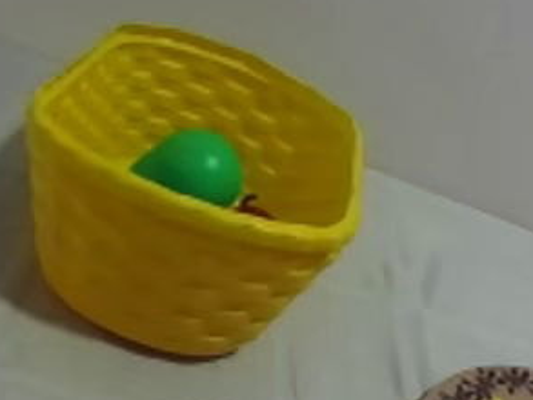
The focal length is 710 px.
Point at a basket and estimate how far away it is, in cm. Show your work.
Pixel: (177, 268)
Opposite edges: (33, 107), (316, 271)
Span in the image = sqrt((316 - 33)^2 + (271 - 107)^2) = 327 px
Physical span: about 16.4 cm
Depth = focal length * physical span / span in the image = 710 * 16.4 / 327 = 35.6 cm
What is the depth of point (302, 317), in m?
0.459
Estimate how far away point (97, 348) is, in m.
0.385
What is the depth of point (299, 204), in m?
0.473
